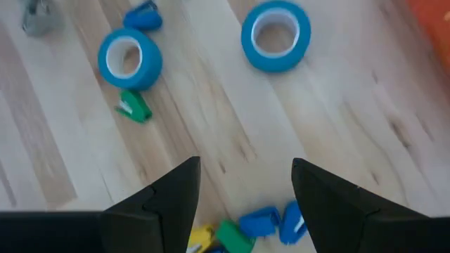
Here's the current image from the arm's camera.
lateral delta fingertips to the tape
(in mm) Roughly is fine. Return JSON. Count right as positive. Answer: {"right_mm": 40}
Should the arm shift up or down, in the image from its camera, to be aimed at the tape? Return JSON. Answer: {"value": "up"}
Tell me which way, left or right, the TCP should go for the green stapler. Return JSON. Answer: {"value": "left"}
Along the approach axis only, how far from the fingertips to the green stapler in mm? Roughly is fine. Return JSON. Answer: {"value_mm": 137}
